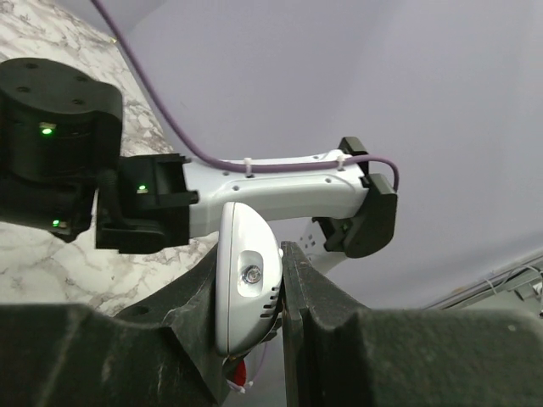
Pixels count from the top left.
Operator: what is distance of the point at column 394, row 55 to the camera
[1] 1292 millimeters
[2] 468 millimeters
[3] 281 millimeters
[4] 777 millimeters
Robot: [4] 777 millimeters
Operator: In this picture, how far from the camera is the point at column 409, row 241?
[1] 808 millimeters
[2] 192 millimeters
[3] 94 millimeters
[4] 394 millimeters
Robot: [1] 808 millimeters
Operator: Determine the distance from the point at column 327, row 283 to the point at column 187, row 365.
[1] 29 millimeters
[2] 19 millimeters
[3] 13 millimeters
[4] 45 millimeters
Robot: [4] 45 millimeters
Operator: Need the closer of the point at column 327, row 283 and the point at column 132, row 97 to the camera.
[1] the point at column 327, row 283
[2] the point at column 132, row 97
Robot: [1] the point at column 327, row 283
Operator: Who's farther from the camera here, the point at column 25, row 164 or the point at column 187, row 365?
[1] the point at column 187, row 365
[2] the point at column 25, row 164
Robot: [2] the point at column 25, row 164
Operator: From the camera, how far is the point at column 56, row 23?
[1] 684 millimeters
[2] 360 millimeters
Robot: [1] 684 millimeters
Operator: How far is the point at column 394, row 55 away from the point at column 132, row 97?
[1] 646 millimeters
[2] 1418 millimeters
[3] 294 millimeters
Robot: [1] 646 millimeters
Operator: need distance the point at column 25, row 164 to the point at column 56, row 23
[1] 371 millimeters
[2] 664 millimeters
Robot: [2] 664 millimeters
